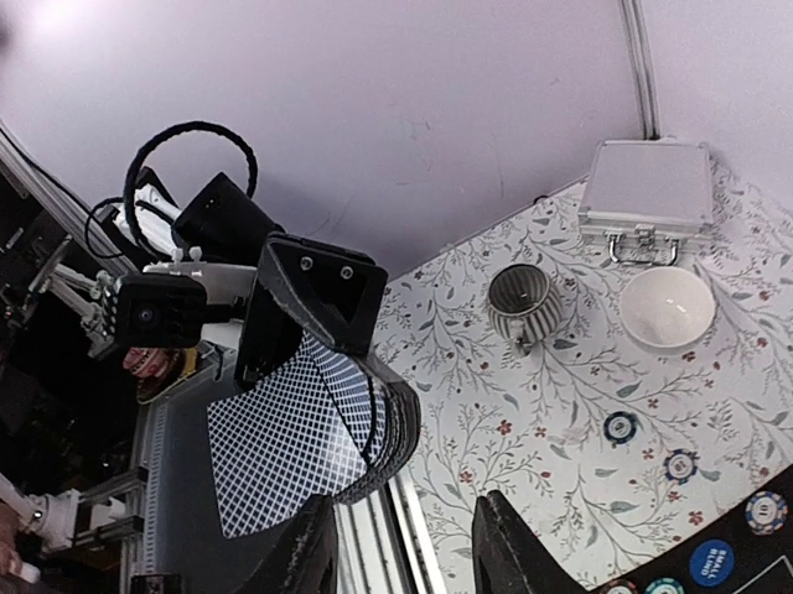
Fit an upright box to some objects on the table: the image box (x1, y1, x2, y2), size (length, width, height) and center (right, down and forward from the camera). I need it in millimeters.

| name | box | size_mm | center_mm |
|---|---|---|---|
| white bowl | [620, 267, 716, 351] | [113, 99, 60] | [331, 25, 445] |
| striped mug | [487, 264, 563, 356] | [111, 94, 78] | [171, 25, 534] |

